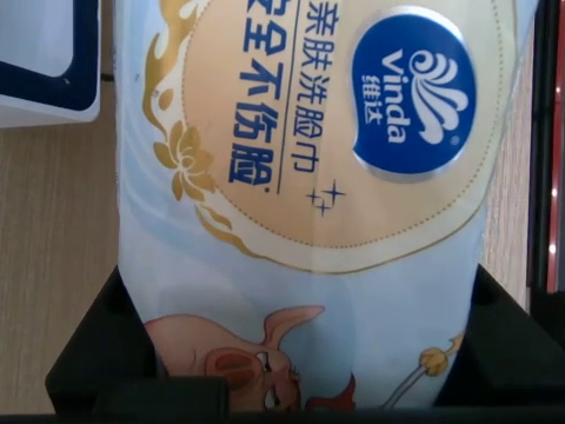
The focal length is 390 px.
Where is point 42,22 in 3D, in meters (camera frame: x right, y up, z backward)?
(-0.094, 0.074, -0.142)

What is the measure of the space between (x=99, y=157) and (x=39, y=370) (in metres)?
0.146

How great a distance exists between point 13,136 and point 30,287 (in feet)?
0.287

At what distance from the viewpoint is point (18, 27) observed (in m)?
0.135

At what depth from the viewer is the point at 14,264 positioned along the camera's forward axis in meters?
0.202

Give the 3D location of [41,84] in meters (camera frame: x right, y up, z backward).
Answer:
(-0.097, 0.052, -0.147)

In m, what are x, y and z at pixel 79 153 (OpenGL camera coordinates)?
(-0.137, 0.039, -0.248)

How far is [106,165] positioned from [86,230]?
0.051 meters

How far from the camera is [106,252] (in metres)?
0.284

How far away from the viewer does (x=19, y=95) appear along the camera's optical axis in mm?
141

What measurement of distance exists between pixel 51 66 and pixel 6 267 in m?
0.116

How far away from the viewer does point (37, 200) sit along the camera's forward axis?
0.215 metres

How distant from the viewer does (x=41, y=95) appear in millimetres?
149

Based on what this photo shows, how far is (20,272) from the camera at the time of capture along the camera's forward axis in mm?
206

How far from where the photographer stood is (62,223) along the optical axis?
0.237 meters

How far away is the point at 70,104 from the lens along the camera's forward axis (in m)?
0.161

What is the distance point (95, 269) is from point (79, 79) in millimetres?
158
